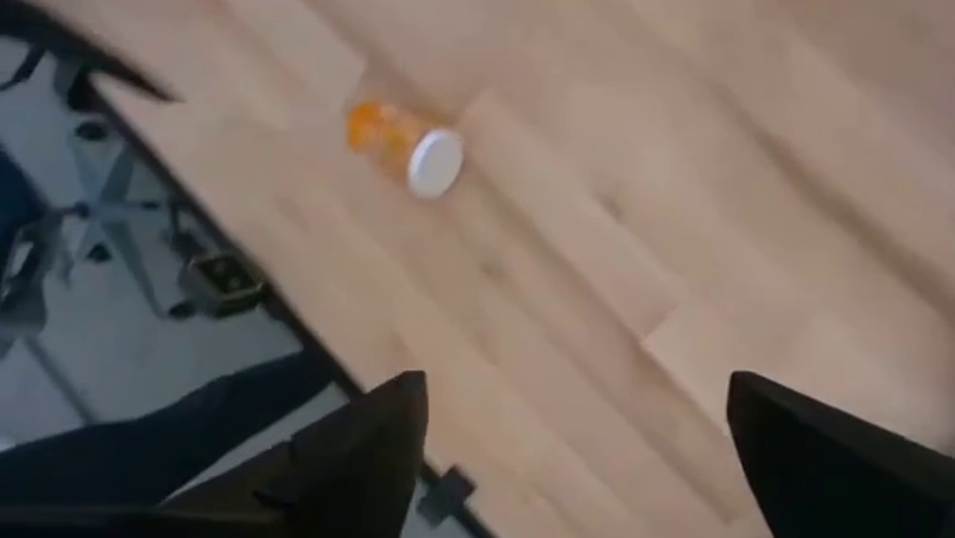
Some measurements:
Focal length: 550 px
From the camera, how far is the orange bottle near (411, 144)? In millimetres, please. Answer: around 337 millimetres
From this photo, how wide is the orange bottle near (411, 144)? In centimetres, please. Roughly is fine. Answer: around 4 centimetres
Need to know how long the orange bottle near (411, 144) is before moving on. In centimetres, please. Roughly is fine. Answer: around 8 centimetres
